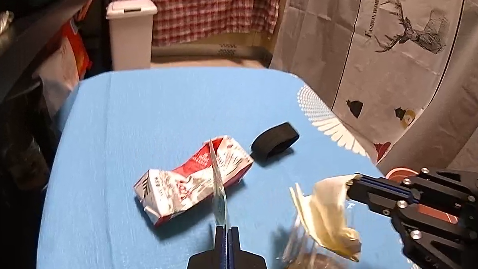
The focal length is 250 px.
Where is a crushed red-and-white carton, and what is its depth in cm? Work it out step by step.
Pixel: (187, 183)
Edges: (141, 204), (244, 150)
Size in pixels = √((244 − 141)² + (204 − 150)²) = 116 px
Physical size ≈ 11.9 cm
Distance from the camera = focal length × physical size ÷ size in pixels = 250 × 11.9 ÷ 116 = 25.6 cm
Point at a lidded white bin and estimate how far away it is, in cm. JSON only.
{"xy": [131, 31], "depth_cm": 76.6}
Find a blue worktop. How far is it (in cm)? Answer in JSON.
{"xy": [147, 119], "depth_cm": 33.4}
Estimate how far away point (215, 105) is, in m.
0.39
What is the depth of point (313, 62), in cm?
86.2
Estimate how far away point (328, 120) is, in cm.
41.9
